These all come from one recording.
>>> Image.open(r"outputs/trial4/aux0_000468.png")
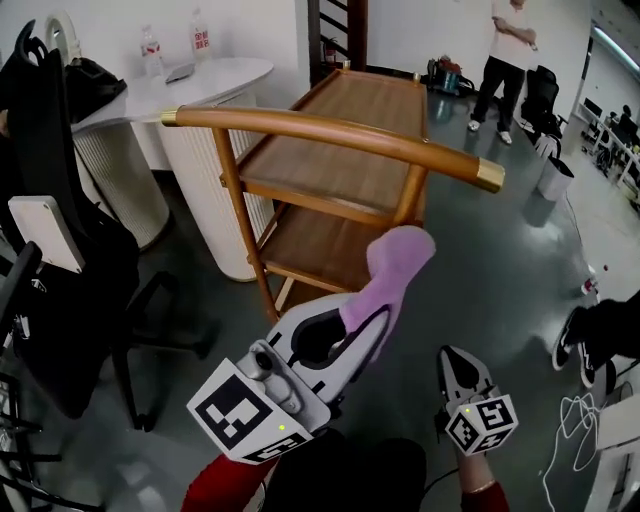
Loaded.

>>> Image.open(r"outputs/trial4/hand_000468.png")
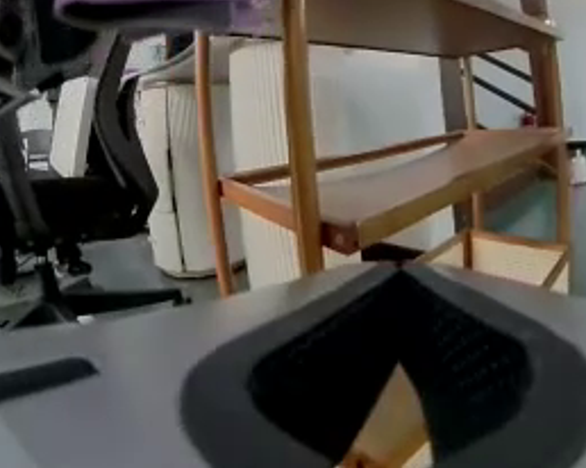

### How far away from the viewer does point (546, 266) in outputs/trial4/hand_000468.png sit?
68.7 cm

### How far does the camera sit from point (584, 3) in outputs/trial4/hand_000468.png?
179.5 cm

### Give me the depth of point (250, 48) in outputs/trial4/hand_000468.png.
66.9 cm

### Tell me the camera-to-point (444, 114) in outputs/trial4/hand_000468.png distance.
92.4 cm

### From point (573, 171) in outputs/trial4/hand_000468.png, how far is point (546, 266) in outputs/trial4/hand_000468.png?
141.3 cm

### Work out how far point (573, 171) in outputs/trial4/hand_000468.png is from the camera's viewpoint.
156.6 cm

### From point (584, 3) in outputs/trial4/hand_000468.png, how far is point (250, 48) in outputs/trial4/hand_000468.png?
325.5 cm

